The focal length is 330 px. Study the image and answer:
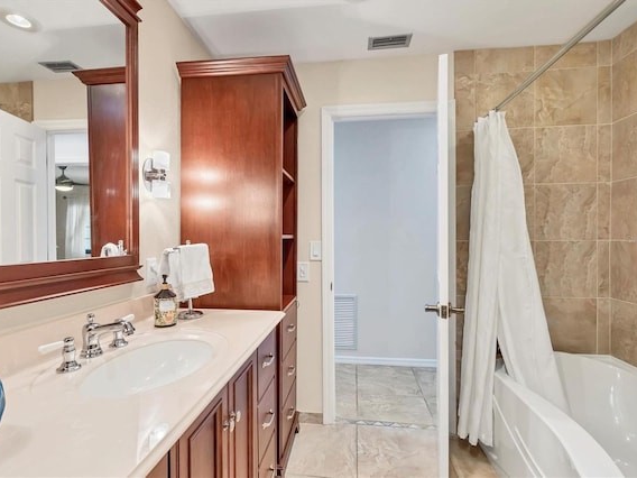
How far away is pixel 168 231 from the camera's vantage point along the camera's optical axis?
5.43 ft

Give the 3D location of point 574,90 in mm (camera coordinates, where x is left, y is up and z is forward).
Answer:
(-1568, 912, 2090)

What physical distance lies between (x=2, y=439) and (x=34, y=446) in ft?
0.25

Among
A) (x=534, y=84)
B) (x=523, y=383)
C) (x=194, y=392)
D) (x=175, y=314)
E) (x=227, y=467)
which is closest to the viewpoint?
(x=194, y=392)

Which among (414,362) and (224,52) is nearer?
(224,52)

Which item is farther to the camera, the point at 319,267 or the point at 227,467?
the point at 319,267

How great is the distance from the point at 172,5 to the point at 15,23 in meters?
0.93

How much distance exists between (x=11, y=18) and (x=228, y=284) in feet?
4.13

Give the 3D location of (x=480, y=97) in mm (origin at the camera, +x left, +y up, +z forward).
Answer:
(-1034, 909, 2161)

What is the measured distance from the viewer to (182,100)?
1757mm

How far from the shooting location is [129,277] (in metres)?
1.32

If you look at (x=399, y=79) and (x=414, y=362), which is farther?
(x=414, y=362)

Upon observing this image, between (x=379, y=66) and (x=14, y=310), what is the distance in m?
2.27

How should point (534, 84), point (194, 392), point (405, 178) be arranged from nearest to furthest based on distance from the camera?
point (194, 392)
point (534, 84)
point (405, 178)

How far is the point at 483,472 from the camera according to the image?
182 centimetres

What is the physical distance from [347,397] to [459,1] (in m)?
2.64

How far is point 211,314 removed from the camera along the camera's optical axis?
160 cm

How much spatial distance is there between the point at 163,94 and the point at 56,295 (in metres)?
1.07

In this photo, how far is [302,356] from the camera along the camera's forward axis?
227 cm

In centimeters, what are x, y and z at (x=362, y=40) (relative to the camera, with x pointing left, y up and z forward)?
(-26, 120, 202)

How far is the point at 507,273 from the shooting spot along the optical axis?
186 cm

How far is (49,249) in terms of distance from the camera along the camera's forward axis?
3.29ft

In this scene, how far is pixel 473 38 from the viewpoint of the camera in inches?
79.6
